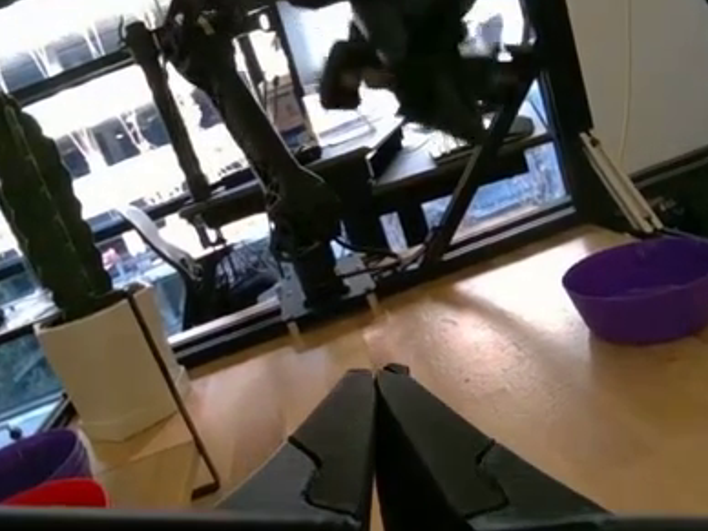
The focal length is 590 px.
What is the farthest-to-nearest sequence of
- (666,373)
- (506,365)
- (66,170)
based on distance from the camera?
(66,170) > (506,365) > (666,373)

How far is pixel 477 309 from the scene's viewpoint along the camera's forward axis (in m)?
0.647

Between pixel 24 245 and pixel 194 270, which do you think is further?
pixel 194 270

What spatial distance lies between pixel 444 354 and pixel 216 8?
459 mm

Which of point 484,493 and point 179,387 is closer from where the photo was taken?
point 484,493

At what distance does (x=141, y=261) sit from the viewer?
123.71 inches

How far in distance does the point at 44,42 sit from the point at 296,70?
2.049 m

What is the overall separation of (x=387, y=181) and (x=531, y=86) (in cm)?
46.2

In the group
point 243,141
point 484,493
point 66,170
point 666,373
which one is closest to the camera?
point 484,493

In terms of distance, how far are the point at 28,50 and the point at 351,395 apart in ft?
10.891

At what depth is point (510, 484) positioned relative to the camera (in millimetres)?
63

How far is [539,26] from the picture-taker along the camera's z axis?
2.311 ft

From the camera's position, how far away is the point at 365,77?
490mm

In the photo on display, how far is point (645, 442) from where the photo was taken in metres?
0.368

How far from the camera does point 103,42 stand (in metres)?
2.853

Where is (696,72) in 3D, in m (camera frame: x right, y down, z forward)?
(1.536, -0.868, 2.768)

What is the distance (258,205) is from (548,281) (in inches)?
27.31

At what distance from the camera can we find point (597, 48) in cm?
266.6

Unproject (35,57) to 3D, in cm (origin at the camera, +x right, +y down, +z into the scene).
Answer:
(-155.6, -101.6, 281.9)

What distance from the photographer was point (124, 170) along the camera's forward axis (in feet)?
9.972

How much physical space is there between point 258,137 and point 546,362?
0.447 meters

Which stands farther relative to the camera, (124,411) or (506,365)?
(124,411)

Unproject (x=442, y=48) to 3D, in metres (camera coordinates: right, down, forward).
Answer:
(0.069, -0.171, 0.478)
